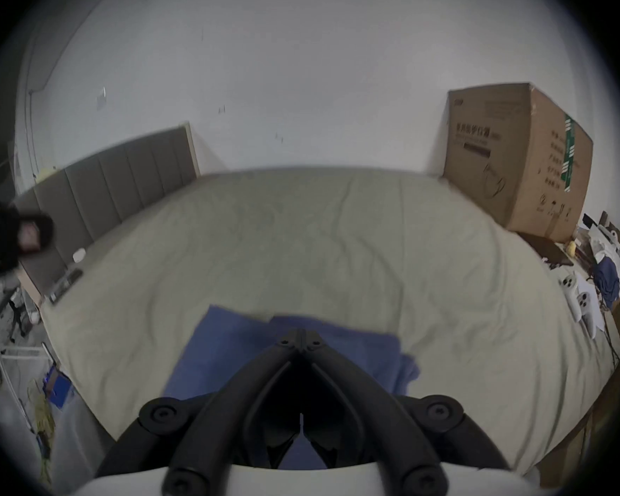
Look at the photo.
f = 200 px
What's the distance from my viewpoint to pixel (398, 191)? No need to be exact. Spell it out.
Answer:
Six hundred ninety-eight millimetres
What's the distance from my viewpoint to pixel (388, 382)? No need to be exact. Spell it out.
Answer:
One hundred seventy-five millimetres
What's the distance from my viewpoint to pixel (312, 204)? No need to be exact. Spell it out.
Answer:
Five hundred ninety-five millimetres
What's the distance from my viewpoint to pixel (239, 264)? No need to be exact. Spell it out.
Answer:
Three hundred seventy-seven millimetres
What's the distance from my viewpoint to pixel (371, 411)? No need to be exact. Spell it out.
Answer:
Forty-eight millimetres
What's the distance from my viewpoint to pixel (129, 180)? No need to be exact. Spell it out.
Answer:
Six hundred forty-seven millimetres
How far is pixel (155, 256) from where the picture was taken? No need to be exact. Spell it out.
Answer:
Four hundred millimetres
